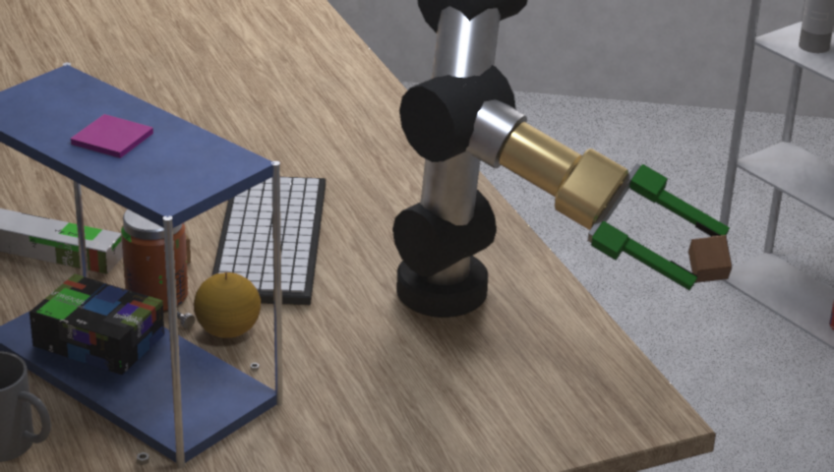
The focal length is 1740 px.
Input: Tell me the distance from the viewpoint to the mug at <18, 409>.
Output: 189 centimetres.
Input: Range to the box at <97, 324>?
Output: The depth is 203 centimetres.
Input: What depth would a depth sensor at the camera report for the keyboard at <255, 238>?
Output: Roughly 229 centimetres from the viewpoint.
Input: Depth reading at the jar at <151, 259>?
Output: Around 212 centimetres.
